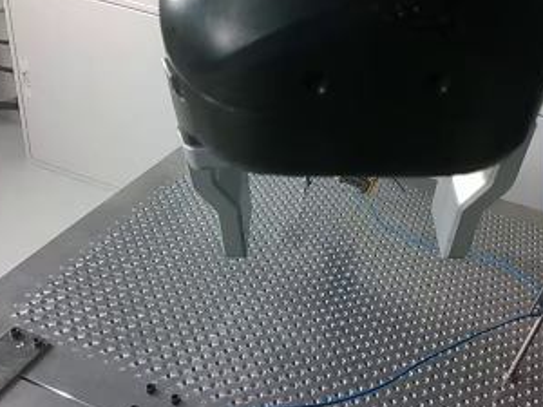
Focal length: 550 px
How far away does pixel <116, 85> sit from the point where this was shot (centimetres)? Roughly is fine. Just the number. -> 180
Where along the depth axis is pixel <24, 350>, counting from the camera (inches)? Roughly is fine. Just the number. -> 24
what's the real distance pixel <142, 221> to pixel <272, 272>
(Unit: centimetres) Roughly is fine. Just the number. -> 22
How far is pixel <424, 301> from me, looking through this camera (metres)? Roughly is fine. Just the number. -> 0.77
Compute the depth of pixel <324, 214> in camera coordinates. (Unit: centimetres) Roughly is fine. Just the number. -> 92
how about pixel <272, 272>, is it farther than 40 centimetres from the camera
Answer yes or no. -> Yes
